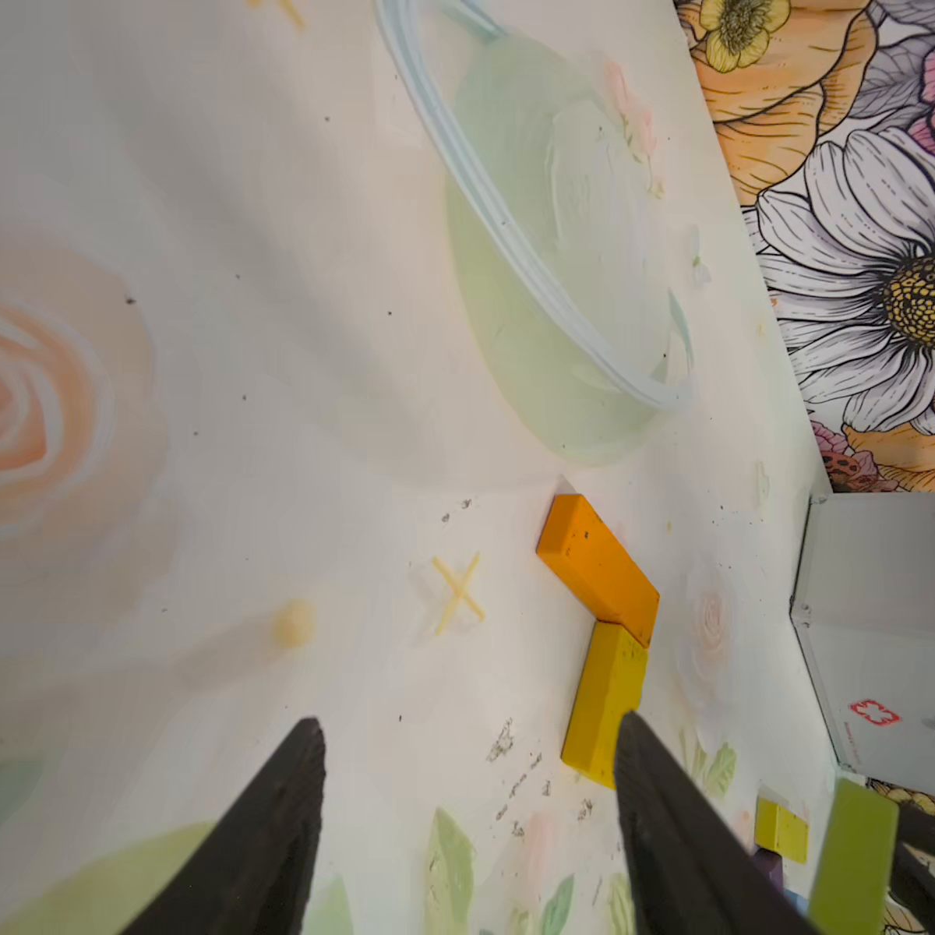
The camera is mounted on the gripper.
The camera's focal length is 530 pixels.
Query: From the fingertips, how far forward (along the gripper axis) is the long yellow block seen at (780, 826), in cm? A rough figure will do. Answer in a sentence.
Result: The gripper's remaining advance to be level with the long yellow block seen at (780, 826) is 16 centimeters.
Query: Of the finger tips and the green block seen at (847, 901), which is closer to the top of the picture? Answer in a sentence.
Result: The finger tips are nearer the top of the picture than the green block seen at (847, 901).
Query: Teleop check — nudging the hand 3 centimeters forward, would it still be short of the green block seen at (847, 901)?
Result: No.
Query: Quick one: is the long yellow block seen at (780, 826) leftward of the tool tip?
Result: No.
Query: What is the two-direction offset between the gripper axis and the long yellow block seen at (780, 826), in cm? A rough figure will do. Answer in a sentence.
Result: To center the long yellow block seen at (780, 826) on the tool axis, the gripper moves 22 centimeters to the right and 31 centimeters down.
